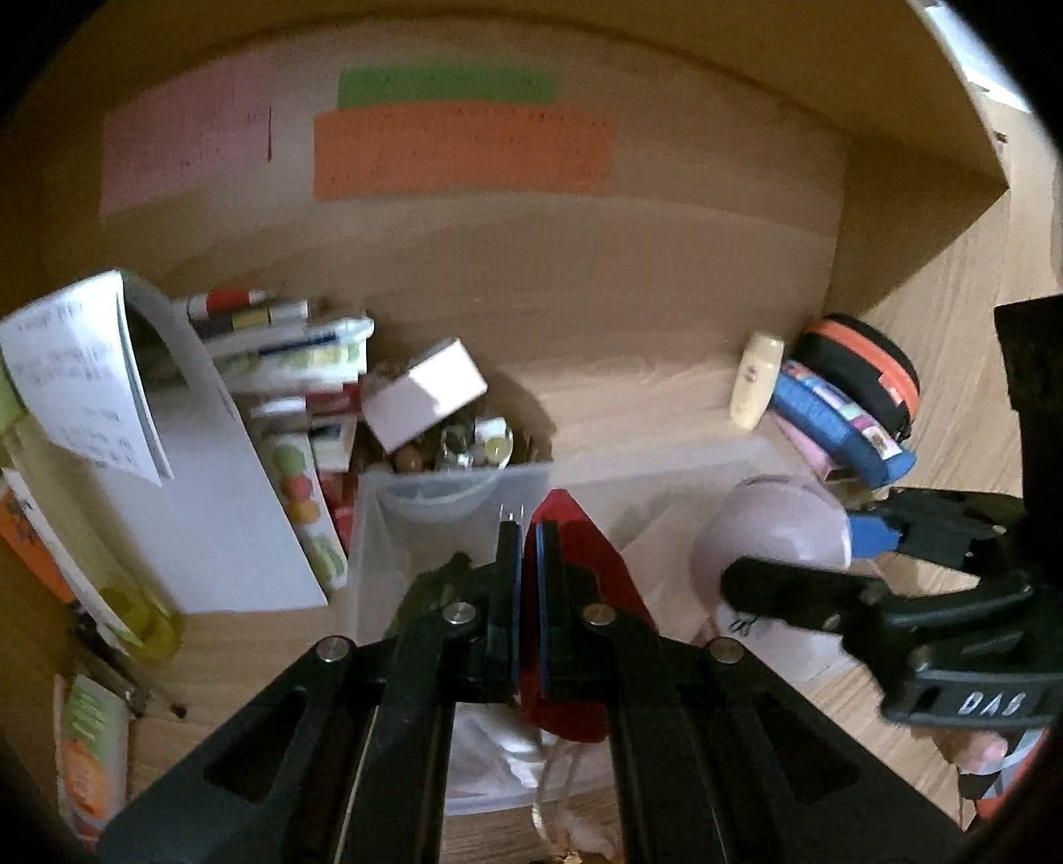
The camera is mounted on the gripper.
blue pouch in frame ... true
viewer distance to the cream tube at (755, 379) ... 36 centimetres
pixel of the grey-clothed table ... no grey-clothed table visible
